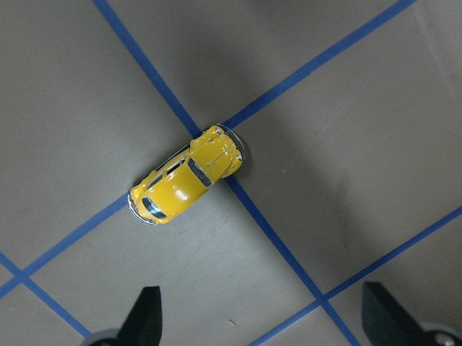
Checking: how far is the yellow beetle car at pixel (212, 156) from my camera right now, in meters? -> 0.300 meters
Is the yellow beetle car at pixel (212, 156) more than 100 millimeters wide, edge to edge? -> No
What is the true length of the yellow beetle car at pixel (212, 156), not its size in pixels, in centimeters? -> 12.4 centimeters
